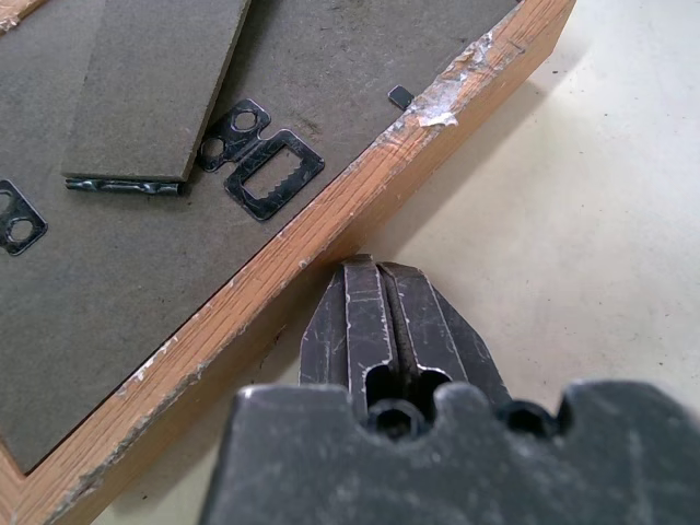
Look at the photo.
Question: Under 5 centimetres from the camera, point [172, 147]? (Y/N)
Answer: N.

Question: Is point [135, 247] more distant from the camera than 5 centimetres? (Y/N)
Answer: Y.

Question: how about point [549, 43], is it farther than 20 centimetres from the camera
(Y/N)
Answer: N.

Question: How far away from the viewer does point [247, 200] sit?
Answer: The depth of point [247, 200] is 9.8 centimetres.

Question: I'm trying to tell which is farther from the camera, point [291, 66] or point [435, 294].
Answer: In this photo, of point [291, 66] and point [435, 294], the more distant one is point [291, 66].

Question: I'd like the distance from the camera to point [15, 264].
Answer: The depth of point [15, 264] is 10.0 centimetres.

